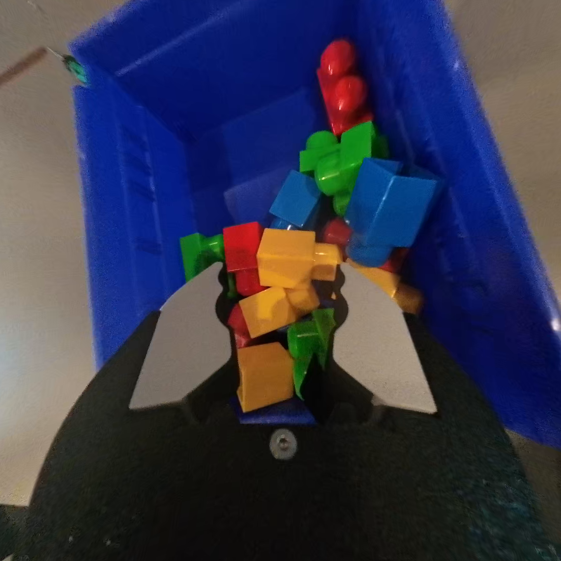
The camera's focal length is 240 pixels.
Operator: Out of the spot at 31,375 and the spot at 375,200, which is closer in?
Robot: spot at 375,200
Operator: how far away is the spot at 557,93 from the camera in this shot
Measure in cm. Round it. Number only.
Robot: 17
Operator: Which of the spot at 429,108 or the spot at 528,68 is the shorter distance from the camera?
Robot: spot at 429,108
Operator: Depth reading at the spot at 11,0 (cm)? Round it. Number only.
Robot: 37
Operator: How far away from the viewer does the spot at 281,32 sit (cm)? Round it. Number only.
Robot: 18
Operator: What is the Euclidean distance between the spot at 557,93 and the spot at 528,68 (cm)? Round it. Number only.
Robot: 3
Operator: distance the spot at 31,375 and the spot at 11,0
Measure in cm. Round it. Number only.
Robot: 58
